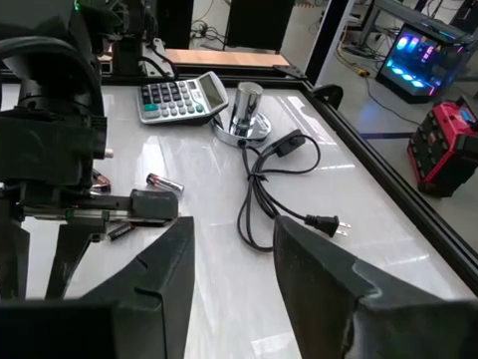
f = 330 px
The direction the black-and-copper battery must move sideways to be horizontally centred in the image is right.
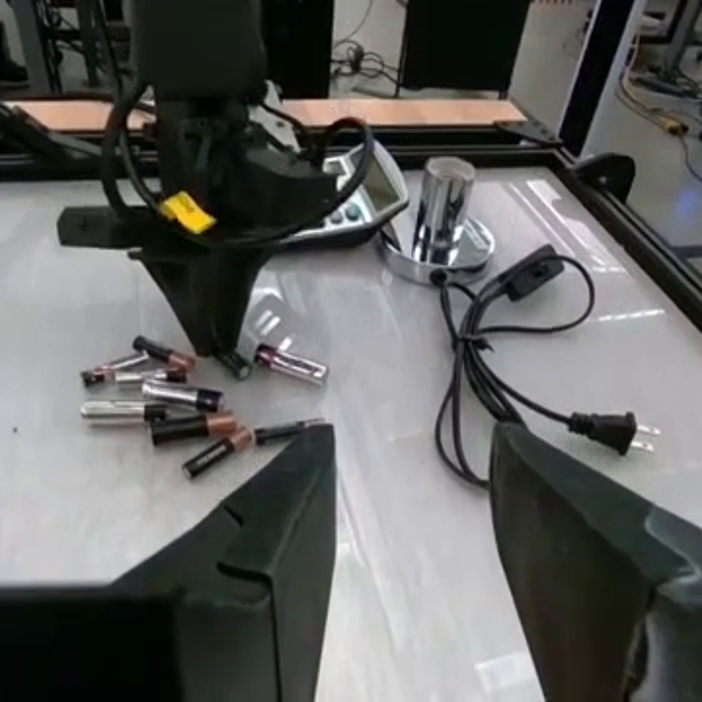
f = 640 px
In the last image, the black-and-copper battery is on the left.
